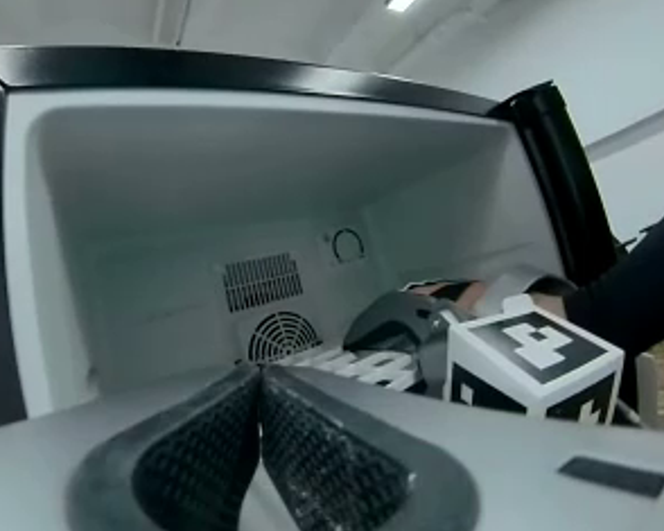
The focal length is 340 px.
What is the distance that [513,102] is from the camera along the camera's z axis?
0.962 ft

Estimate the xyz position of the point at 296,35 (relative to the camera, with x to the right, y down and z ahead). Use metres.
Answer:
(-0.261, -2.240, 2.851)

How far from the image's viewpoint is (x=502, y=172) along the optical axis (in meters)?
0.309

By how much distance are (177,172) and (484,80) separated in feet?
12.385

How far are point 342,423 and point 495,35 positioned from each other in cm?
387.7

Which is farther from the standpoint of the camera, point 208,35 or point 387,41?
point 387,41

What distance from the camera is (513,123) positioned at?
11.73 inches

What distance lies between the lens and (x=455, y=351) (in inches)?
6.71

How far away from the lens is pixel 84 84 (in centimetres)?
9.0

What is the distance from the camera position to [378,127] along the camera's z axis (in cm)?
20.2

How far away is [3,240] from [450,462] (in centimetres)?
12.7

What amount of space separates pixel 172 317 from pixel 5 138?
230mm

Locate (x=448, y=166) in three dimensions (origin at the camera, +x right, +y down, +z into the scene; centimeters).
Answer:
(12.0, -9.7, 33.7)

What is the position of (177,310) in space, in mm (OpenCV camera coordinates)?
(-136, 44, 286)

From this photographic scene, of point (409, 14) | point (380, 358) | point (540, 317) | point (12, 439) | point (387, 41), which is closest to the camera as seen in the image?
point (12, 439)

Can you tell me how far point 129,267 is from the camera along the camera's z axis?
0.262 meters

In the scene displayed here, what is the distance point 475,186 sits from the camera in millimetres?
330

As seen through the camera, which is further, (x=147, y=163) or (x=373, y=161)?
(x=373, y=161)

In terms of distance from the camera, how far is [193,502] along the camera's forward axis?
7.5cm

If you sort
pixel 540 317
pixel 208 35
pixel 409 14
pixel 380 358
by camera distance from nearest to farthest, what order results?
pixel 540 317
pixel 380 358
pixel 208 35
pixel 409 14

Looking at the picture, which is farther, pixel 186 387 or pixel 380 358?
pixel 380 358

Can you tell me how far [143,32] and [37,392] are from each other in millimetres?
3251

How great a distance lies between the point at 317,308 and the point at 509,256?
0.657ft
